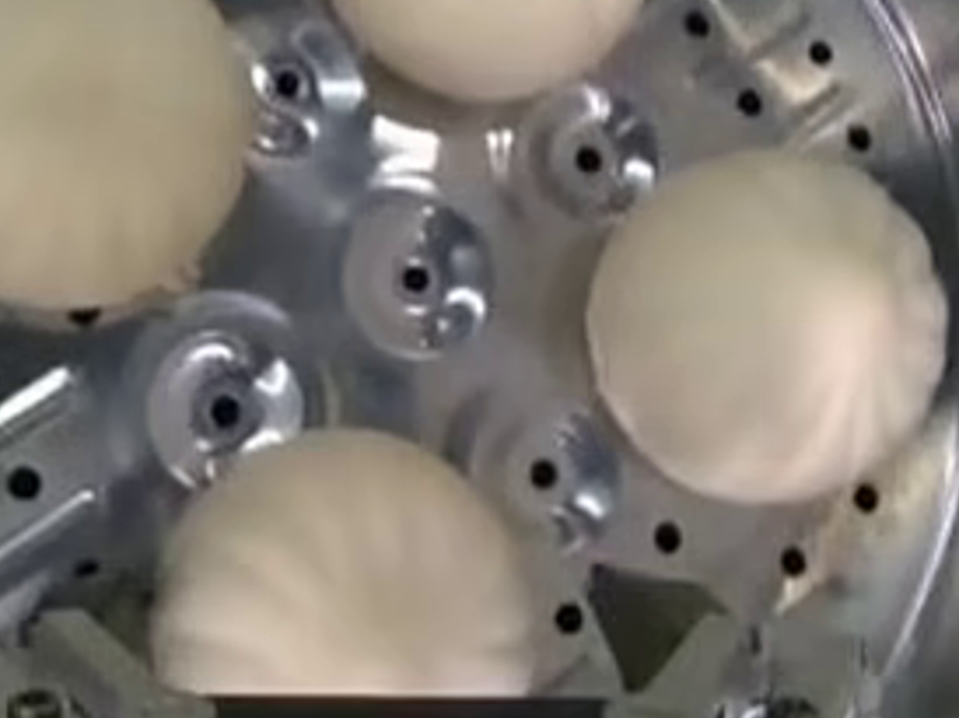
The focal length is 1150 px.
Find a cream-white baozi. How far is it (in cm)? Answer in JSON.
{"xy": [764, 292], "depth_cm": 21.9}
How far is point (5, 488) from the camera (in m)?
0.23
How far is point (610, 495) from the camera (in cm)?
25.6
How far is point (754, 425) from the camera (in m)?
0.22
